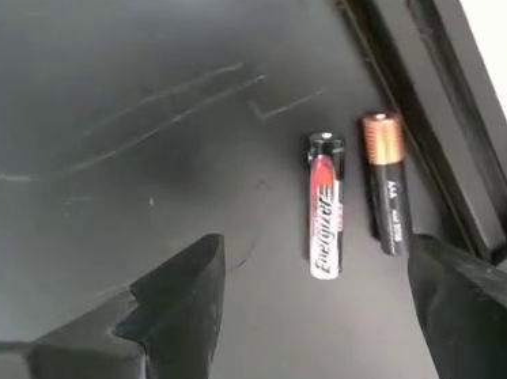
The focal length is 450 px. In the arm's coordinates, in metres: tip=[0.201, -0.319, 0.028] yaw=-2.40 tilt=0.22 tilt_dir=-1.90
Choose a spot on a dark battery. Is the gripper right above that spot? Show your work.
Dark battery: at (383, 124)
Going straight down, the gripper lands at: (288, 219)
Gap right in the picture ≈ 0.026 m
Gap up in the picture ≈ 0.029 m
Picture right, in the arm's axes = (cos(yaw), sin(yaw)) = (cos(-2.40), sin(-2.40)) = (-0.737, -0.675)
Picture up, in the arm's axes = (-sin(yaw), cos(yaw)) = (0.675, -0.737)
Move = gap right * picture right + gap up * picture up = 0.026 * (-0.737, -0.675) + 0.029 * (0.675, -0.737) = (0.000, -0.039) m
New position = tip + move = (0.201, -0.319) + (0.000, -0.039) = (0.201, -0.358) m
Length of the move = sqrt(0.000^2 + (-0.039)^2) = 0.039 m
Lined up (within 0.02 m)? 0.039 >= 0.02, so no
